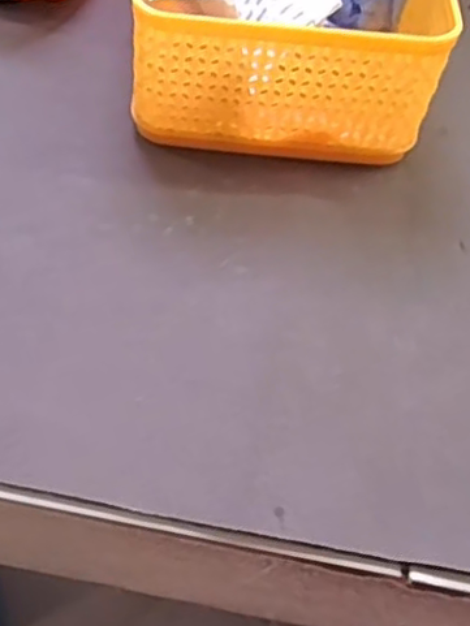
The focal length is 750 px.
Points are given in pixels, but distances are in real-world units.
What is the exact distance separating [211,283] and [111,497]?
0.095 m

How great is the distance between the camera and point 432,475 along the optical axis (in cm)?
25.9

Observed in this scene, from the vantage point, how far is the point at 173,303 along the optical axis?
28.7 cm

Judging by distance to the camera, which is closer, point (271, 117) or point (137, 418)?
point (137, 418)

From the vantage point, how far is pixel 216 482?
244 millimetres

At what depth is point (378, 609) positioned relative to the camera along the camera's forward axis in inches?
11.86

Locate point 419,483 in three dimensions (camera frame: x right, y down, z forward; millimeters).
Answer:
(61, 57, 257)

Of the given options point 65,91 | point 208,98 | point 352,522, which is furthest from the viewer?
point 65,91

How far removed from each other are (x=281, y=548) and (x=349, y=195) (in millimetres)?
163

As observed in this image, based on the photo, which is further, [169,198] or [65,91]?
[65,91]

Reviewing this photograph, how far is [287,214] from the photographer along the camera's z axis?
1.066 ft

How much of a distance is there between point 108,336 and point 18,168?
0.095m

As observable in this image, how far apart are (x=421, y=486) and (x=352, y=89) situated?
0.530 feet

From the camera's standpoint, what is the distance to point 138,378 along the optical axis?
267mm

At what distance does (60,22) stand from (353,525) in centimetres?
28.9

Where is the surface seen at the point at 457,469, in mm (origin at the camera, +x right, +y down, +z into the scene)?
(75, 53, 262)

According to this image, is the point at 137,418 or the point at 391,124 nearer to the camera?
the point at 137,418

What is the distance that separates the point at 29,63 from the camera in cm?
36.6

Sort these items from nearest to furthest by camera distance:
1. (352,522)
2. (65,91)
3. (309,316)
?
(352,522), (309,316), (65,91)

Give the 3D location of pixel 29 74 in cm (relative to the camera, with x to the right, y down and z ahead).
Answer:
(-10.0, -11.5, 36.0)

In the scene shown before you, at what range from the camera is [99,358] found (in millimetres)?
271

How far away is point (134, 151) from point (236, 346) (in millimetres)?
113

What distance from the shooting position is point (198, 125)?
332 millimetres
